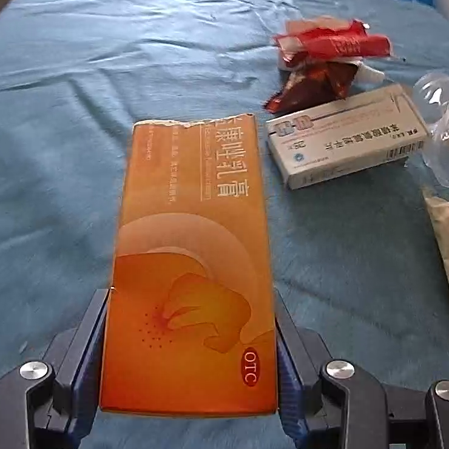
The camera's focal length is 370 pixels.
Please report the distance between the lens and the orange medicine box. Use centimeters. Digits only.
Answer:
9.1
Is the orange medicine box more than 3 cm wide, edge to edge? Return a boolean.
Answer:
true
